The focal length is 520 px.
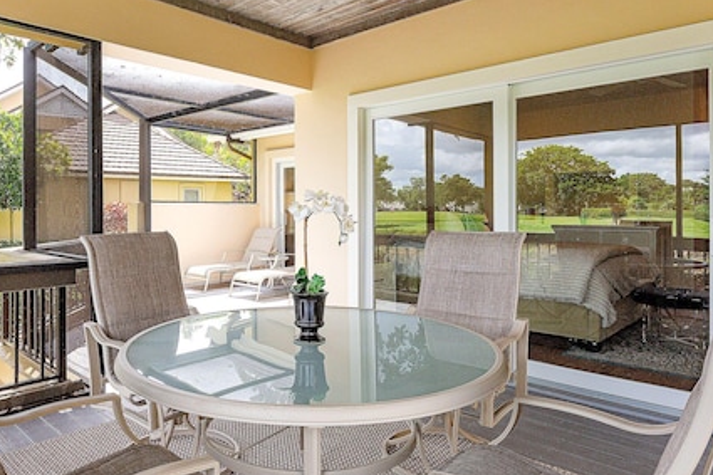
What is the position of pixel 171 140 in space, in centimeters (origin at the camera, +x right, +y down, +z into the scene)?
(-385, -203, 1029)

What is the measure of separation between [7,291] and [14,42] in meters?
2.73

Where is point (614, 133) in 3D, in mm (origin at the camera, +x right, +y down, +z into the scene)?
(1575, -652, 3442)

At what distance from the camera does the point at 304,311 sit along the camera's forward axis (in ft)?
6.69

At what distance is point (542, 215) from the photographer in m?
3.72

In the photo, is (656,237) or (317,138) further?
(317,138)

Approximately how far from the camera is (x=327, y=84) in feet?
15.5

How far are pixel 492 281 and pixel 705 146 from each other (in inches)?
62.6

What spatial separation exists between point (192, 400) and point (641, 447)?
2567mm

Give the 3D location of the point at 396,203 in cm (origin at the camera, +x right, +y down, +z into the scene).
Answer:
(32, -29, 449)

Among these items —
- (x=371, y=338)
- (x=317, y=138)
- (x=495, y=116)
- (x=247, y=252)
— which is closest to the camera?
(x=371, y=338)

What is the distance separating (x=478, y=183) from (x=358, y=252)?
1.22 metres

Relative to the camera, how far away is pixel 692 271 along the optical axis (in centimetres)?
328

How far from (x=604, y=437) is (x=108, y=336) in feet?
8.76

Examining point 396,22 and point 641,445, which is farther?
point 396,22

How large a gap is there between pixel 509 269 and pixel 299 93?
2999 mm

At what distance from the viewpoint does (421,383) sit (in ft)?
5.16

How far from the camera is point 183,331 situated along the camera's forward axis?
2.12m

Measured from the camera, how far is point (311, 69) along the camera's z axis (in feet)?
15.8

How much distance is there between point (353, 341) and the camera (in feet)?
6.74

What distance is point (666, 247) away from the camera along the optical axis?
335 cm

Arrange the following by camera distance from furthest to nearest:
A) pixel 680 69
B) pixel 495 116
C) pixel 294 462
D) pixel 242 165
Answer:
pixel 242 165, pixel 495 116, pixel 680 69, pixel 294 462

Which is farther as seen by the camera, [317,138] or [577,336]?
[317,138]
